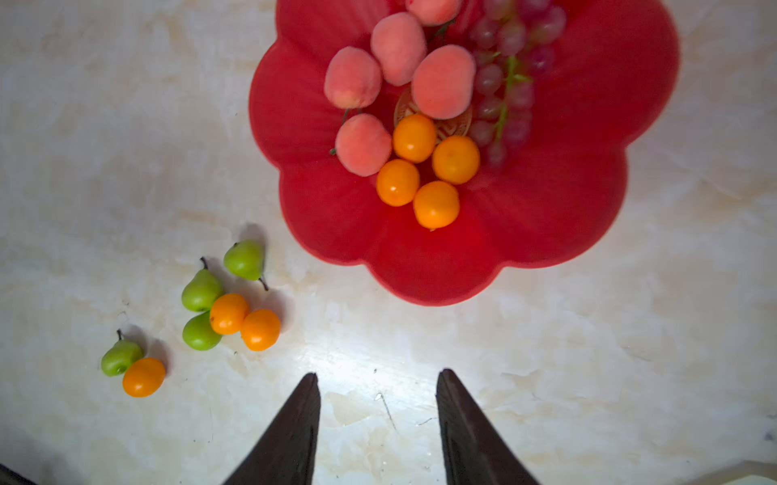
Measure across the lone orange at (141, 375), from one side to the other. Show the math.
Physical size ≈ 3.2 cm
Opposite edges: (131, 366), (157, 389)
Size in pixels = √((157 − 131)² + (389 − 366)²) = 35 px
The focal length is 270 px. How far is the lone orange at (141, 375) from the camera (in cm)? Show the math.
Distance = focal length × physical size ÷ size in pixels = 270 × 3.2 ÷ 35 = 24.7 cm
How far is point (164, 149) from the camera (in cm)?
27.7
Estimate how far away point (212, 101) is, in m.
0.263
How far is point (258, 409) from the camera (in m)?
0.261
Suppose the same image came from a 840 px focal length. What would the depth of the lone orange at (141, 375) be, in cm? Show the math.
Distance = focal length × physical size ÷ size in pixels = 840 × 3.2 ÷ 35 = 76.8 cm
